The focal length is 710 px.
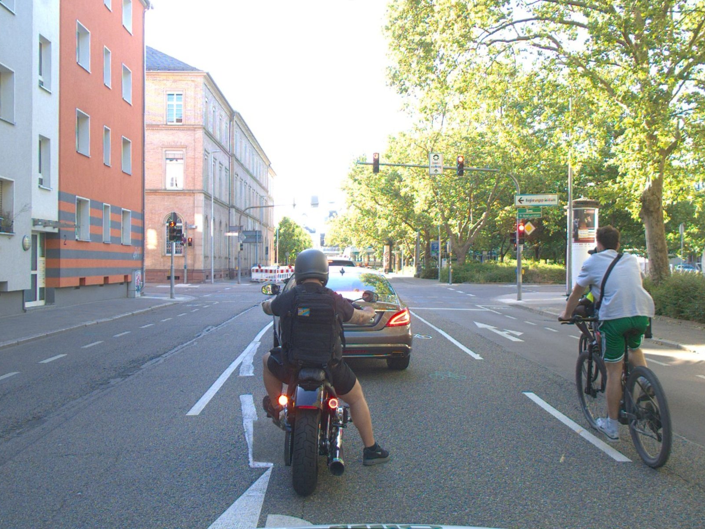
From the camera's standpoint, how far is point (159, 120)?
47940 mm

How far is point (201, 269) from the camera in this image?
4801 cm

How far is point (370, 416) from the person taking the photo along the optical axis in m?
5.40

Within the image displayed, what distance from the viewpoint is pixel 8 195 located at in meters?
18.6

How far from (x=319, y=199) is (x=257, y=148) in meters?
28.0

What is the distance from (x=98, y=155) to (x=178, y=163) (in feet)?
76.9

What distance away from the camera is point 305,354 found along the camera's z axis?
16.1 ft

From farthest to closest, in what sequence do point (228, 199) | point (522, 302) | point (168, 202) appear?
1. point (228, 199)
2. point (168, 202)
3. point (522, 302)

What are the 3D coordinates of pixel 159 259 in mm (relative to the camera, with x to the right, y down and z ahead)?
(-13083, -292, 48040)

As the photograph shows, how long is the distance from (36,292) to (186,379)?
44.9ft

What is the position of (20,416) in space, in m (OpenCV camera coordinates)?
(-3.44, 1.50, 7.34)

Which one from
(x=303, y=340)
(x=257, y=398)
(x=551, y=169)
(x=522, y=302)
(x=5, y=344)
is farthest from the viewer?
(x=551, y=169)

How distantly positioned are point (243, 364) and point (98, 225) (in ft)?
53.5

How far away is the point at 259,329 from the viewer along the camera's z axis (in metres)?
16.4

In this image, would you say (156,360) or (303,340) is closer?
(303,340)

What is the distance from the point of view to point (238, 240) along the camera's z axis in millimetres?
63461

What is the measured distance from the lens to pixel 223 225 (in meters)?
57.1

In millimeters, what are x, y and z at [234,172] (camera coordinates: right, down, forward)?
(-10105, -7489, 60535)

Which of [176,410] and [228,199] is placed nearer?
[176,410]

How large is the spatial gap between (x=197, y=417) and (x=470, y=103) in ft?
61.5

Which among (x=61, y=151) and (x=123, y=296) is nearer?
(x=61, y=151)

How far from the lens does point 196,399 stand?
815cm

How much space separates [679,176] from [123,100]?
71.1ft
